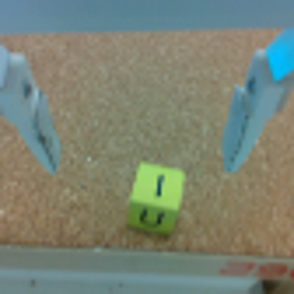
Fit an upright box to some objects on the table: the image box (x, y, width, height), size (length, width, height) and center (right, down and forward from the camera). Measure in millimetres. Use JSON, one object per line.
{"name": "yellow-green cube", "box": [130, 161, 56, 73], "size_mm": [65, 36, 36], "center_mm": [10, 29, 277]}

